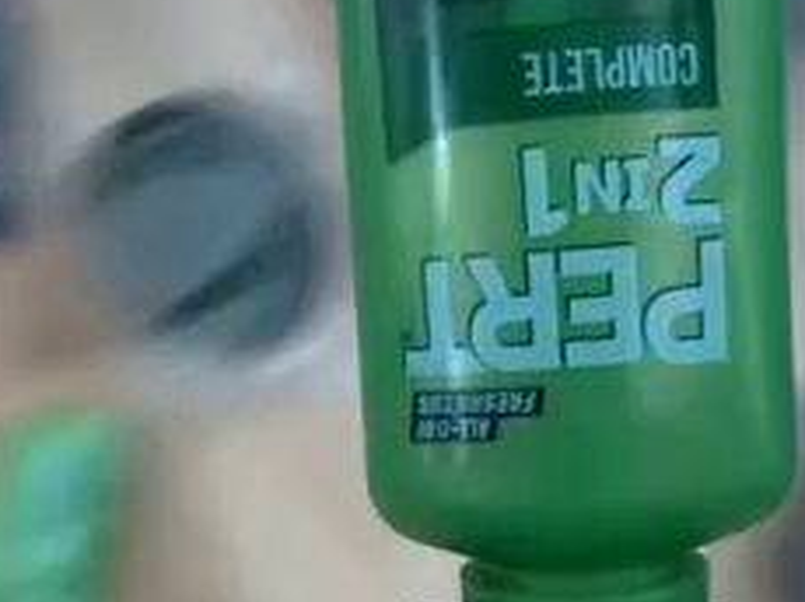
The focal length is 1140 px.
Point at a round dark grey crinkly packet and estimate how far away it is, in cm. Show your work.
Pixel: (194, 183)
Opposite edges: (82, 225), (323, 225)
Apparent span = 323 - 82 = 241 px
Physical span: about 8.1 cm
Distance = focal length * physical span / apparent span = 1140 * 8.1 / 241 = 38.3 cm
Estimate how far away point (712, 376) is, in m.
0.085
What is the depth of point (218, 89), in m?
0.404
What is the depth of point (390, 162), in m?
0.086
